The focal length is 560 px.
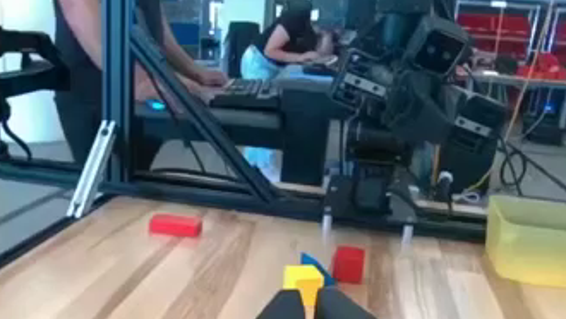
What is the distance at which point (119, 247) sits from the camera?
0.624m

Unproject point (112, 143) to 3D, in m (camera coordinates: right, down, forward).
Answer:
(-0.241, -0.022, 0.779)

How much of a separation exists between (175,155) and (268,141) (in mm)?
333

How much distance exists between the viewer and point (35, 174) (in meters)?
0.827

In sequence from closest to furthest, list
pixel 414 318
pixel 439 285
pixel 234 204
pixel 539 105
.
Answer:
1. pixel 414 318
2. pixel 439 285
3. pixel 234 204
4. pixel 539 105

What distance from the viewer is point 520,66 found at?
438.2 cm

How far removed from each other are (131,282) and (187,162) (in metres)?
0.414

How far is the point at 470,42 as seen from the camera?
596mm

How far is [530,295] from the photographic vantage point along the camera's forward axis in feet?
1.948

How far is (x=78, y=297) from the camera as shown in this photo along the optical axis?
504mm

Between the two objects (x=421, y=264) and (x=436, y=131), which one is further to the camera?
(x=421, y=264)

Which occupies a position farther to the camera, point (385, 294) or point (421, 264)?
point (421, 264)

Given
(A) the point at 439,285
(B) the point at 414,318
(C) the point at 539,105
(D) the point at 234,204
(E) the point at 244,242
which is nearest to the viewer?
(B) the point at 414,318

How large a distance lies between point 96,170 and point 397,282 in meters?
0.416

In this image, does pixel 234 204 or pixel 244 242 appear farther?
pixel 234 204

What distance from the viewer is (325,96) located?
3.963 feet

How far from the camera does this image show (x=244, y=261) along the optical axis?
61.6cm

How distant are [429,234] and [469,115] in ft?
0.666

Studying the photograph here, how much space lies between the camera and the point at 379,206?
29.90 inches

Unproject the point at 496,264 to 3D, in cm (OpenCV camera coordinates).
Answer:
(24.6, 12.3, 64.5)

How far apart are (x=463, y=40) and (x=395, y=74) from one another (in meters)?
0.078

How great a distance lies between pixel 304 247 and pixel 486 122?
0.809 ft

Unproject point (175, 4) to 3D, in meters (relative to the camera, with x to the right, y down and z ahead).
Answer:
(-0.790, -1.124, 4.172)
